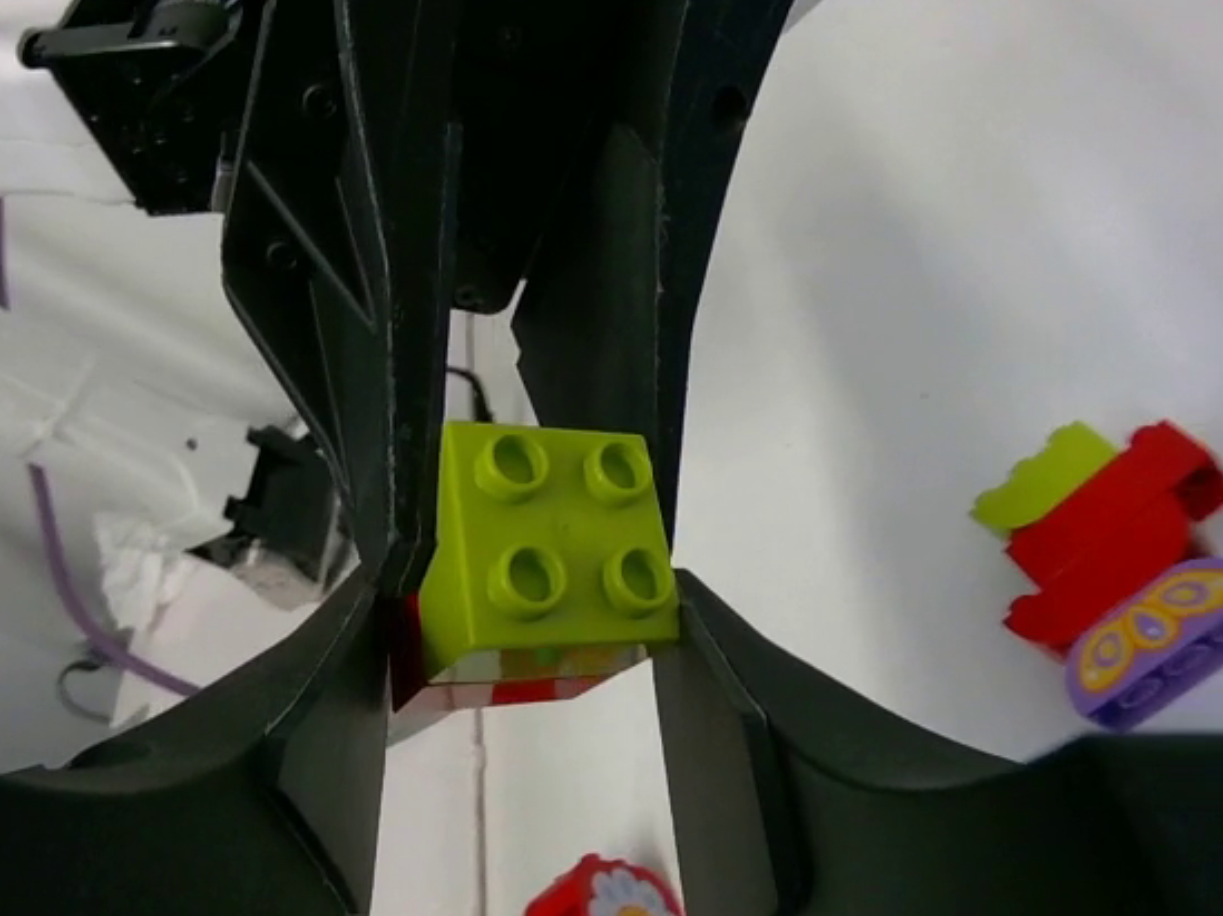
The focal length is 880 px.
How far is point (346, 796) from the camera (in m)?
0.101
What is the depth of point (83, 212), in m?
0.774
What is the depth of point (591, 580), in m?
0.118
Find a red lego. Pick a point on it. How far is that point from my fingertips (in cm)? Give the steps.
Where the fingertips would meet: at (527, 591), depth ≈ 14.9 cm
Red lego: at (1119, 529), depth ≈ 26.5 cm
Ahead = object depth - fingertip depth = 26.5 - 14.9 = 11.6 cm
Right of the fingertips ≈ 17.9 cm
Down from the fingertips ≈ -0.1 cm
Total distance = √(ahead² + right² + down²) = √(11.6² + 17.9² + (-0.1)²) = 21.3 cm
